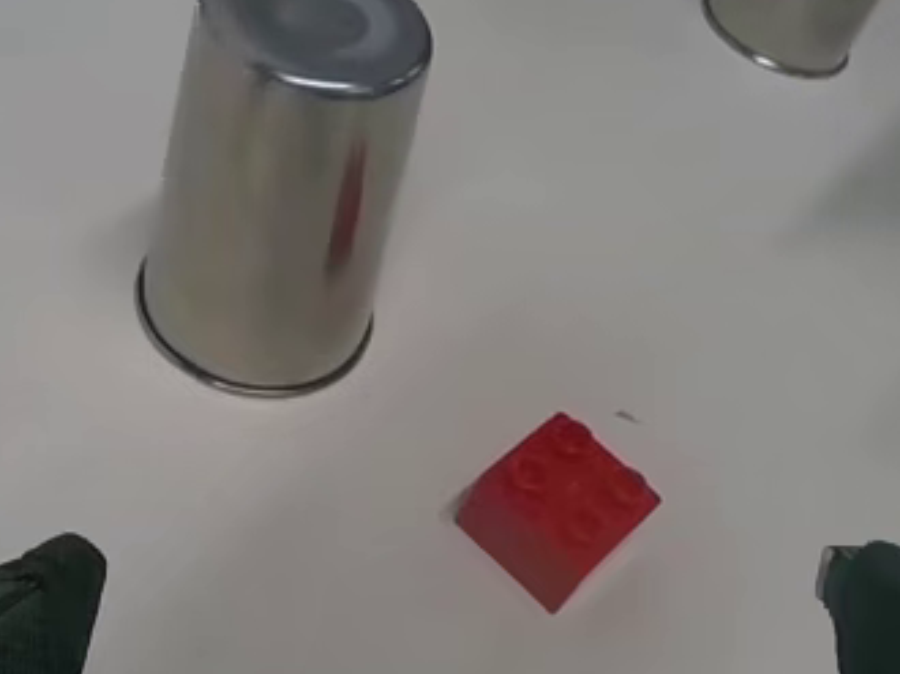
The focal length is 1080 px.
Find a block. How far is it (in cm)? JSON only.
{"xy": [560, 508], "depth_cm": 23.0}
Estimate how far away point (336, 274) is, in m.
0.24
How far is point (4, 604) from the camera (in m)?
0.08
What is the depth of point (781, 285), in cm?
31.3
